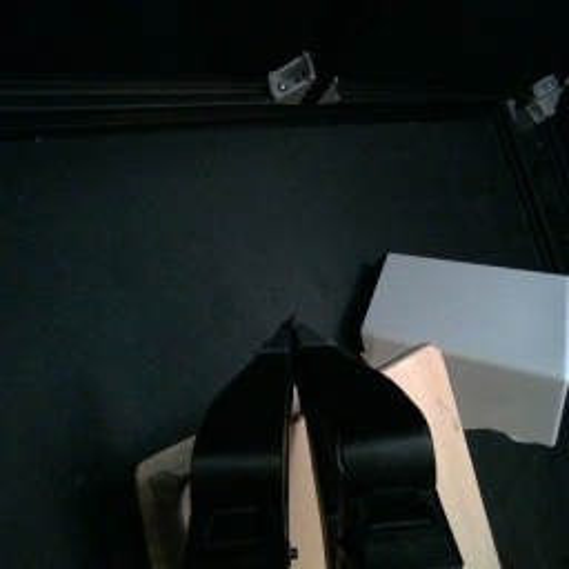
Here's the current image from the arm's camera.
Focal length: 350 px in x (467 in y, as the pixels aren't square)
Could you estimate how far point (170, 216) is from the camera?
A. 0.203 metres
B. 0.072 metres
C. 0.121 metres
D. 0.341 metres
A

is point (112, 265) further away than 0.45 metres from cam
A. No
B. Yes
A

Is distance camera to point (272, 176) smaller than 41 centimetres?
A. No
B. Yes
B

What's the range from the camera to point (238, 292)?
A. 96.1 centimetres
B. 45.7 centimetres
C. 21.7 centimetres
C

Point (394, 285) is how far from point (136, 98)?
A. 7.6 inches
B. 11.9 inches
A

